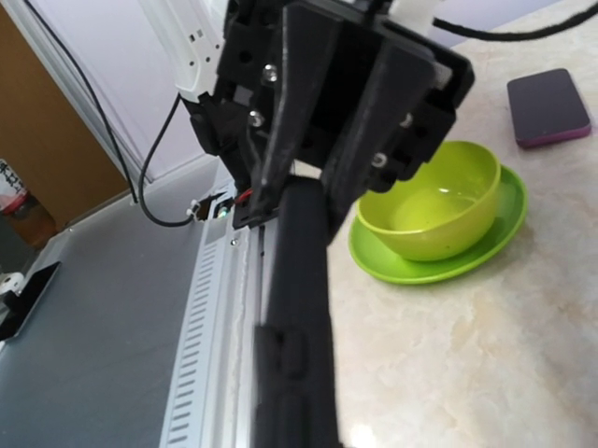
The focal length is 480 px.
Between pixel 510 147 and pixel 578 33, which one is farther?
pixel 578 33

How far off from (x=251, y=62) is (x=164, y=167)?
0.681 metres

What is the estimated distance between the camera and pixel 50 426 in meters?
0.420

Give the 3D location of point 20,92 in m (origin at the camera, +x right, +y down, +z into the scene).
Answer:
(-0.560, -0.269, 0.874)

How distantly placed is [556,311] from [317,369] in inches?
10.32

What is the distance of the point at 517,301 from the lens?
0.971 ft

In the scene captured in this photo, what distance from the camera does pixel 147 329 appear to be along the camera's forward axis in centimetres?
47.5

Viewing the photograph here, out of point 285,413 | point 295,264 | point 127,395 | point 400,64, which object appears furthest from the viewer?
point 127,395

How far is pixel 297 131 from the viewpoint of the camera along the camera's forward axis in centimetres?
14.3

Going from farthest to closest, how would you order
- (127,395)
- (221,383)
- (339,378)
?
(127,395), (221,383), (339,378)

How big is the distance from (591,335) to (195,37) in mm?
441

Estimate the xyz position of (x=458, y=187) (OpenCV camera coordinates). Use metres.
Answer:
(0.137, -0.031, 0.386)

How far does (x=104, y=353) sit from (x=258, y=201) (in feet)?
1.361

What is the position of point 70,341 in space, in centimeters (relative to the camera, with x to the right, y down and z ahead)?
(-26.9, 14.0, 53.2)

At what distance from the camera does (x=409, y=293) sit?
0.350m

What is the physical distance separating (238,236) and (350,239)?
17.0 centimetres

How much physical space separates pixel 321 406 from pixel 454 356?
0.824 ft

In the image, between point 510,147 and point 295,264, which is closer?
point 295,264

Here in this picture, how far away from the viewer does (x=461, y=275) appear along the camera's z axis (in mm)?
337

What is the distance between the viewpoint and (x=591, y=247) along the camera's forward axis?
296 millimetres

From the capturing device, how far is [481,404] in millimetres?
253

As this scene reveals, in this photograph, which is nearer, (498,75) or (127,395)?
(127,395)

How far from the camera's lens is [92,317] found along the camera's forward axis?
0.550m
